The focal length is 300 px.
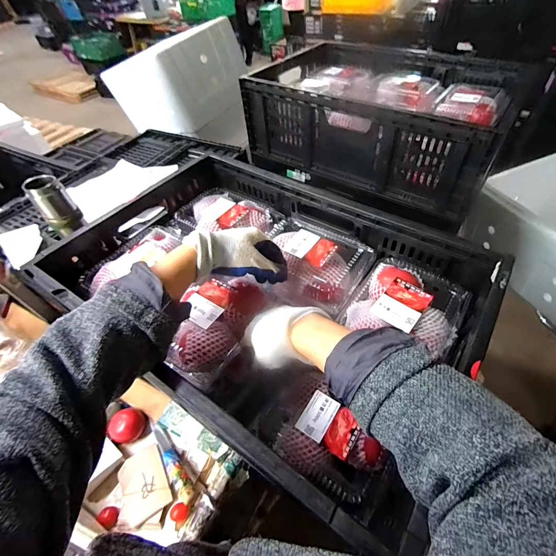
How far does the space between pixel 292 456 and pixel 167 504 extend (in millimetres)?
273

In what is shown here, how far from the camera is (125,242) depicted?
0.567 metres

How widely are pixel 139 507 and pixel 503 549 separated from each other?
549 millimetres

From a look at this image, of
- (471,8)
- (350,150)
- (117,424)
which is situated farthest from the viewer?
(471,8)

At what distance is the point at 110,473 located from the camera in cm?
54.7

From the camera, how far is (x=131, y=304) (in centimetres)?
31.8

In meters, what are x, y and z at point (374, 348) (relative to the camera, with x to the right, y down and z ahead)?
(0.092, 0.066, 0.270)

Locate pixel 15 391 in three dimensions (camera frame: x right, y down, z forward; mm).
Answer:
(-212, 93, 257)

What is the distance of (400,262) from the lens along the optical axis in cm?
48.4

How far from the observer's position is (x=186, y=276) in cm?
37.3

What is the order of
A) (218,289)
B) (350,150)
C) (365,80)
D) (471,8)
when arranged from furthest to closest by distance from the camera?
(471,8)
(365,80)
(350,150)
(218,289)

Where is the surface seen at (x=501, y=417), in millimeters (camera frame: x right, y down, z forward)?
(166, 104, 206)

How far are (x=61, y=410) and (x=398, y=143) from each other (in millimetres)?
668

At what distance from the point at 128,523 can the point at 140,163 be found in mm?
874

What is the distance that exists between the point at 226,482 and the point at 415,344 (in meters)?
0.425

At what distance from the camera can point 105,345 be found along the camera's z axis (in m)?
0.290

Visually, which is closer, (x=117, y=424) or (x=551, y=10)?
(x=117, y=424)

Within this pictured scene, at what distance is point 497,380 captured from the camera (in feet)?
5.120

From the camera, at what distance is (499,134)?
1.566 feet

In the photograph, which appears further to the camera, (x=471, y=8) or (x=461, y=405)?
(x=471, y=8)

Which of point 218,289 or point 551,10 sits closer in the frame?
point 218,289

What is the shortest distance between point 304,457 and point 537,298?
0.871 metres

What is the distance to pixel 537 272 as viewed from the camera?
0.812 m
